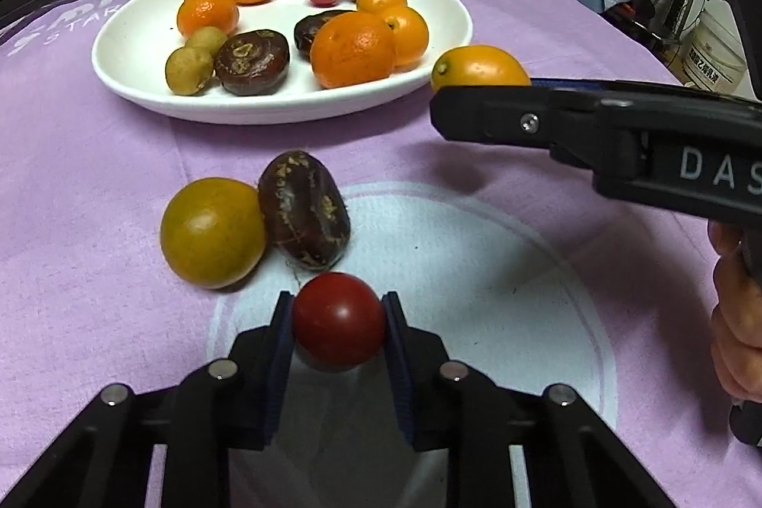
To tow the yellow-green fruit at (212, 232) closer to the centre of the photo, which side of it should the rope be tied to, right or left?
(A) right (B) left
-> A
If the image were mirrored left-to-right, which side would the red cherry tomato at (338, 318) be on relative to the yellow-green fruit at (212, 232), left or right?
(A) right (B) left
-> B
